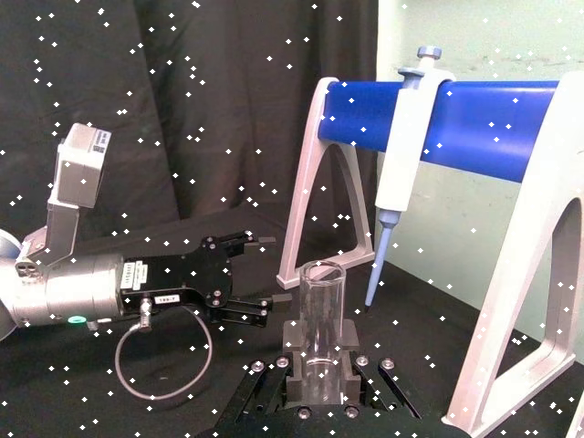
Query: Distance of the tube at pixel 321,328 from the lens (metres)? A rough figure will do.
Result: ~0.14 m
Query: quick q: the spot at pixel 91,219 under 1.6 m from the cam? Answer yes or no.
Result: yes
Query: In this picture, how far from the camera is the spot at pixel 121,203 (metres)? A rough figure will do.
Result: ~0.70 m
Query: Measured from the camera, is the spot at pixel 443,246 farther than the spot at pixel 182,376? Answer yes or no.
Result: yes
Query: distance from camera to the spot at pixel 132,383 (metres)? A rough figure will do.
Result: ~0.36 m
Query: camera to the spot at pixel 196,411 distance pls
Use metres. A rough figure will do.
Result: ~0.33 m
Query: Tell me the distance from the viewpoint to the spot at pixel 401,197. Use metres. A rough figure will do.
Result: ~0.32 m
